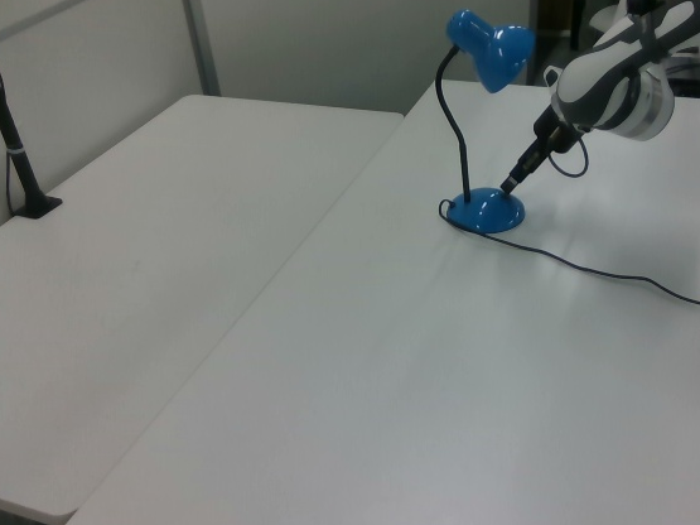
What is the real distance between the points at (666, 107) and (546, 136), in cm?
20.5
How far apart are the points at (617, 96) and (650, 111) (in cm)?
7.1
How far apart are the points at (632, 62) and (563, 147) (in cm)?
26.0
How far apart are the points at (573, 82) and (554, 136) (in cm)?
18.5
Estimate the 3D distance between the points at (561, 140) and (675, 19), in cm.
30.7
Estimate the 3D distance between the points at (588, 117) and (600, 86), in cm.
4.9
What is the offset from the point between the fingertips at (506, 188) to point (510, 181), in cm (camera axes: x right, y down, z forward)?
0.3, -1.0, -2.6
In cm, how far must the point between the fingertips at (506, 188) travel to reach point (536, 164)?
8.6
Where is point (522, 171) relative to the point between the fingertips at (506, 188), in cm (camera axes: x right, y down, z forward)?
1.3, -1.7, -9.3
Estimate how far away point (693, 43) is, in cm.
96.7
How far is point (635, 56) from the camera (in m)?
1.00
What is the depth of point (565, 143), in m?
1.25
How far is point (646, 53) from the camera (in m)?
0.99
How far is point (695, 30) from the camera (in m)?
0.95
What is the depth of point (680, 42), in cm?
96.9
